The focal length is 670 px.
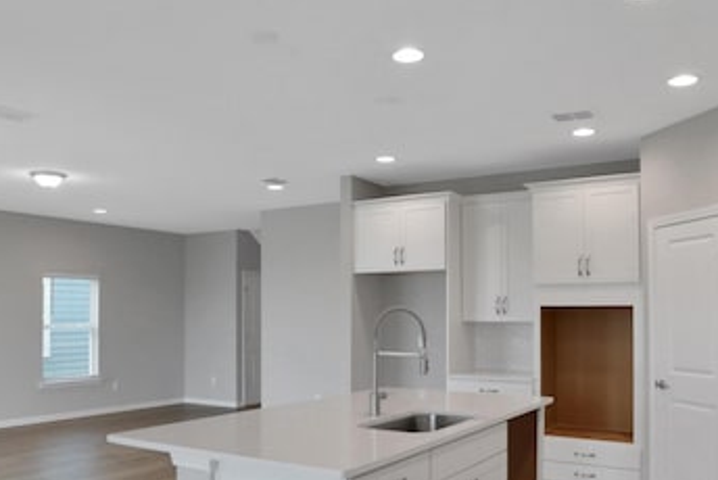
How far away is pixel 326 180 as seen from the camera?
6.50m

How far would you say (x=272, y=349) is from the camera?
26.0ft

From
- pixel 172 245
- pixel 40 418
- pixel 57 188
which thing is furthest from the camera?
pixel 172 245

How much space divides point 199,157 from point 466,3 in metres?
3.19

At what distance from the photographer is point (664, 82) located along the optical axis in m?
3.81

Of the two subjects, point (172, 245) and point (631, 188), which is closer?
point (631, 188)

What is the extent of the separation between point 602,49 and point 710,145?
1.46 meters

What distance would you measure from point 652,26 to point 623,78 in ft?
2.19

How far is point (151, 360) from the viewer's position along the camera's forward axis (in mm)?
9873

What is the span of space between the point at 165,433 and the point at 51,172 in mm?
4173

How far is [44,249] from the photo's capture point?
8648 millimetres

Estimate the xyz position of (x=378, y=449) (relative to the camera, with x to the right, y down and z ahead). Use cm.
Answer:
(7, 76, 235)

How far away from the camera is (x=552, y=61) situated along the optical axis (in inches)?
138

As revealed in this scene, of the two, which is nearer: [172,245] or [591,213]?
[591,213]

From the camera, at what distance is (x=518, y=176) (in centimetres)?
613

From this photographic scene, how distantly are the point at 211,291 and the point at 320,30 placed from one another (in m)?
7.61

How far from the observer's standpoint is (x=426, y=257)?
581 cm

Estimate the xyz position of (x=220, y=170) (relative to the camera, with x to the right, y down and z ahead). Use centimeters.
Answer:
(-122, -60, 597)

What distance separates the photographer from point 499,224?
5.80 meters

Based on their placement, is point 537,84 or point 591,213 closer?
point 537,84

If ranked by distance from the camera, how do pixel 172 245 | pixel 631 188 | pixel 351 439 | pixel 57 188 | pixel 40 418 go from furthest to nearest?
pixel 172 245, pixel 40 418, pixel 57 188, pixel 631 188, pixel 351 439

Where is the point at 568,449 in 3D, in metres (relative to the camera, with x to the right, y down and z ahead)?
(1.63, 1.63, 5.07)

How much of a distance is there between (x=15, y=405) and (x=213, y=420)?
6.59 m
